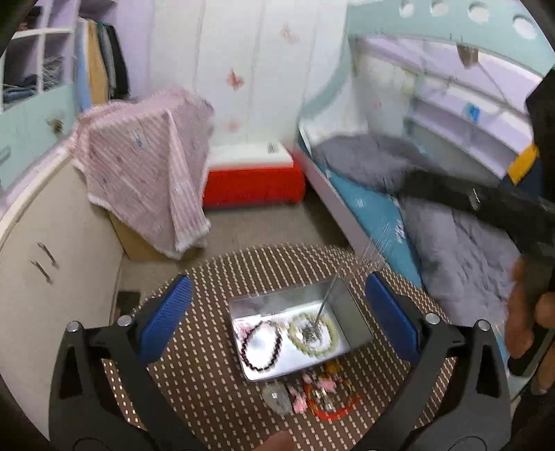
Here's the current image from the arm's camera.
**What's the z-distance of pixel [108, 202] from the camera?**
30.0 inches

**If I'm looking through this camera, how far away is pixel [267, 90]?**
53.0 inches

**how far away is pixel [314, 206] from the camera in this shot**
67.1 inches

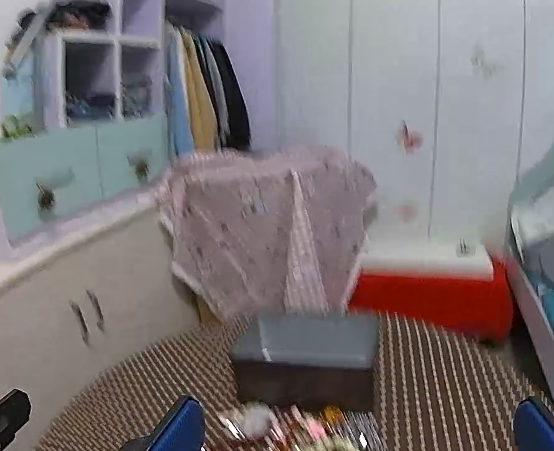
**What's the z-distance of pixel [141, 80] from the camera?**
51.9 inches

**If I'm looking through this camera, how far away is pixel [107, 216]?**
43.6 inches

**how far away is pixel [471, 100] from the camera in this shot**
59.7 inches

